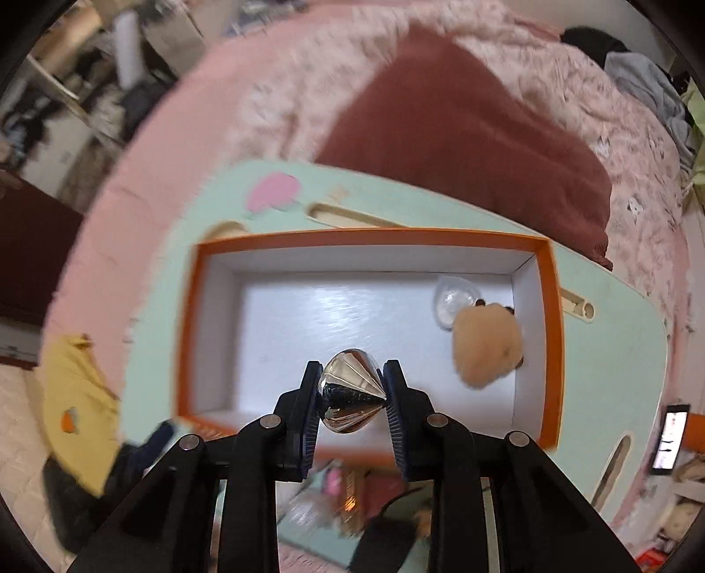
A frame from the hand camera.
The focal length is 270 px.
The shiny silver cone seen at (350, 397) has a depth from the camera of 11.0 centimeters.
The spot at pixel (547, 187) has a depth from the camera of 18.4 centimeters.
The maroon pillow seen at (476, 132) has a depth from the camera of 19.3 centimeters.
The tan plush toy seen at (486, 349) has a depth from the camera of 17.0 centimeters.
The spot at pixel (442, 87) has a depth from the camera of 19.9 centimeters.
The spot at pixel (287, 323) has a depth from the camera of 22.0 centimeters.
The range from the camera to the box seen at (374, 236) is 16.5 centimeters.
